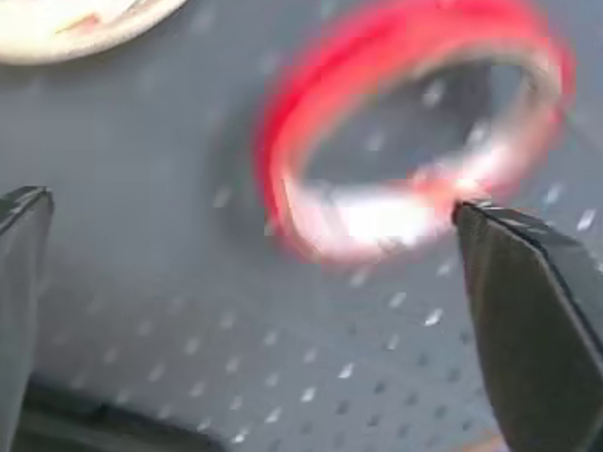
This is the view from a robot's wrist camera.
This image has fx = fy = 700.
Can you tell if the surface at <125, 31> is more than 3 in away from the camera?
Yes.
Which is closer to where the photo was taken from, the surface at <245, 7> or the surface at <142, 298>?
The surface at <245, 7>.
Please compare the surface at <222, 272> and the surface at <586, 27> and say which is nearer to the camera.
The surface at <586, 27>.
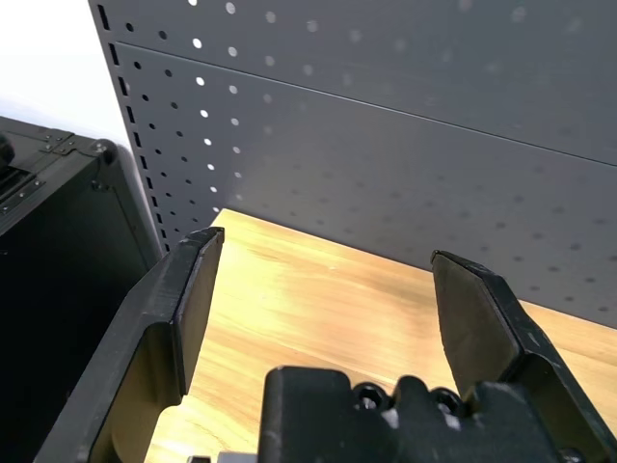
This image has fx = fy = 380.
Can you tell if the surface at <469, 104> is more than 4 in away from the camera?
Yes.
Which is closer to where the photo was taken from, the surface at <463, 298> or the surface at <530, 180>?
The surface at <463, 298>.
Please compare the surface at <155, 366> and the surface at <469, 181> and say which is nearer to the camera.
The surface at <155, 366>.
